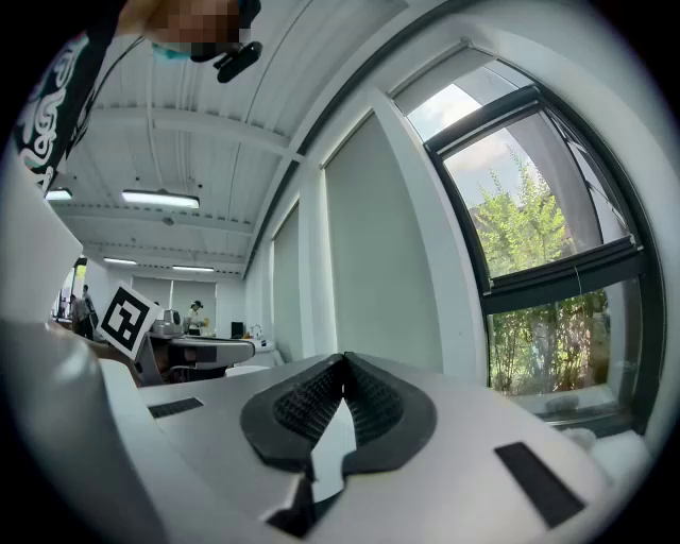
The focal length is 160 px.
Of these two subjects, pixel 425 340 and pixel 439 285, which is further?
pixel 425 340

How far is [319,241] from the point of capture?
1.210m

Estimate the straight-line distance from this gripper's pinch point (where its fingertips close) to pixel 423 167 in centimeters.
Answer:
62.4

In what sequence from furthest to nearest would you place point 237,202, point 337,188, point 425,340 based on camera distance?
point 237,202
point 337,188
point 425,340

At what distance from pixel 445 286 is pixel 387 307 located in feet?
1.346

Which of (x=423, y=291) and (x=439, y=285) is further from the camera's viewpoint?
(x=423, y=291)

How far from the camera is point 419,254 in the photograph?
66.2cm

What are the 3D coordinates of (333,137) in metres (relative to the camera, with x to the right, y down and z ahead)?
(-0.066, -1.174, 1.164)

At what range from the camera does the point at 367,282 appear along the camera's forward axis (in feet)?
2.972

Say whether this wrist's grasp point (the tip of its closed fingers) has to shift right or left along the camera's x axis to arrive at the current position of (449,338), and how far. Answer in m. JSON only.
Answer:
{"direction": "right", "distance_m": 0.312}

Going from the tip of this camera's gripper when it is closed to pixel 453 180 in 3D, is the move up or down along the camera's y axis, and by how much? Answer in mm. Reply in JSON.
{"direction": "up", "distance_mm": 503}

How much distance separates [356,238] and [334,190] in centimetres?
55.2

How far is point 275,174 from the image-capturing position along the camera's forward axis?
1.620 metres

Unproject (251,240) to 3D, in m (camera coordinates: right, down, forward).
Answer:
(-1.838, -0.635, 3.020)

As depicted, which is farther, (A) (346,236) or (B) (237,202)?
(B) (237,202)

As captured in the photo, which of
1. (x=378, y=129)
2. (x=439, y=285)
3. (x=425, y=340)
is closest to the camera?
(x=439, y=285)

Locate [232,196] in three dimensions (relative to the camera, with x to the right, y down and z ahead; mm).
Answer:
(-1627, -1134, 2008)

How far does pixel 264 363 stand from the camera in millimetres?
1476

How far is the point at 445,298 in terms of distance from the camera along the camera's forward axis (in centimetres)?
40.2

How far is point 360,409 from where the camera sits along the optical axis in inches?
3.07

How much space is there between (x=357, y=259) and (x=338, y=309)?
0.379 metres

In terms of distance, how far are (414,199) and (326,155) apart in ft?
4.161

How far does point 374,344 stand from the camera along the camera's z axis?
82.8 cm

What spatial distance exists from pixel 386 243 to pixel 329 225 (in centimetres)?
59.7

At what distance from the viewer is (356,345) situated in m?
0.933

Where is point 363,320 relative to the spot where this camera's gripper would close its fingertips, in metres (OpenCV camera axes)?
(0.142, 0.231, 0.796)

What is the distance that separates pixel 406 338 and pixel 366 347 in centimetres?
28.4
